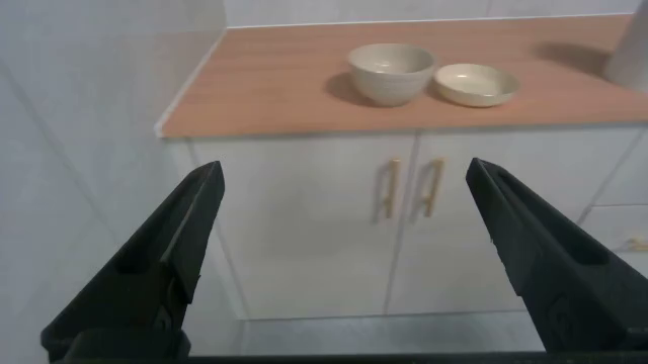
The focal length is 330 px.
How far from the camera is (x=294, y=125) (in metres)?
0.472

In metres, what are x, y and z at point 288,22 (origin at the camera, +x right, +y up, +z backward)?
(-0.096, 0.444, -0.889)

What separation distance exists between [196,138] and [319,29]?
0.541 meters

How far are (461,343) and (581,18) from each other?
98.9cm

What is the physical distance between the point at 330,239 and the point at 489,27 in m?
0.726

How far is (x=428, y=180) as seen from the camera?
554 mm

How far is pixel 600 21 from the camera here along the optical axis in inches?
34.80

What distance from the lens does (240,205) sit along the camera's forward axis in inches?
22.77

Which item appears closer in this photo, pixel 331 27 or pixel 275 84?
pixel 275 84

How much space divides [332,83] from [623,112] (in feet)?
1.527

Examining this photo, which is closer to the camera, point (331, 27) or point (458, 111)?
point (458, 111)

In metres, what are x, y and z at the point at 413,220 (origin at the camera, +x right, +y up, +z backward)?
(0.169, -0.065, -0.618)

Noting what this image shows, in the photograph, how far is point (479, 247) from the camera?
0.679m

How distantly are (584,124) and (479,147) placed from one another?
15.8cm

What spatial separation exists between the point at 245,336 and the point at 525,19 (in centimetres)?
123.3

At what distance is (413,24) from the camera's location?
88.2 centimetres

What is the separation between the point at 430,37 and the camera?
0.823 metres

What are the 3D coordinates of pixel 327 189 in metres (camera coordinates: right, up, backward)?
(0.007, -0.006, -0.556)

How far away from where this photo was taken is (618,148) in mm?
525

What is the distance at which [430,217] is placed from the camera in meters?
0.618
